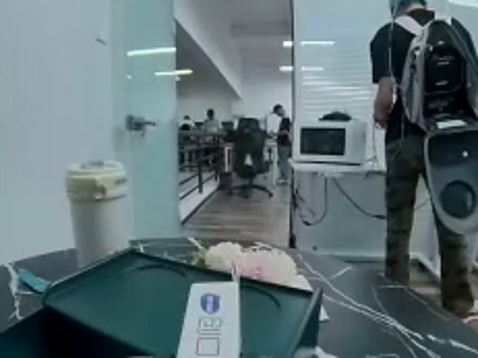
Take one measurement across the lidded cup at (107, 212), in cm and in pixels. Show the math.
Real size: about 7.9 cm
Opposite edges: (72, 214), (127, 212)
Apparent size = sqrt((127 - 72)^2 + (214 - 212)^2) = 55 px
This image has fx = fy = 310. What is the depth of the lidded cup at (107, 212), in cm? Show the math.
Distance from the camera = focal length * real size / apparent size = 310 * 7.9 / 55 = 44.5 cm
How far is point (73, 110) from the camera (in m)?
1.211
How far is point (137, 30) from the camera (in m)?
1.653
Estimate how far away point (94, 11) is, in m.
1.265
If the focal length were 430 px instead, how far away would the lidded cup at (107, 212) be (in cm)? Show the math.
Distance from the camera = focal length * real size / apparent size = 430 * 7.9 / 55 = 61.8 cm
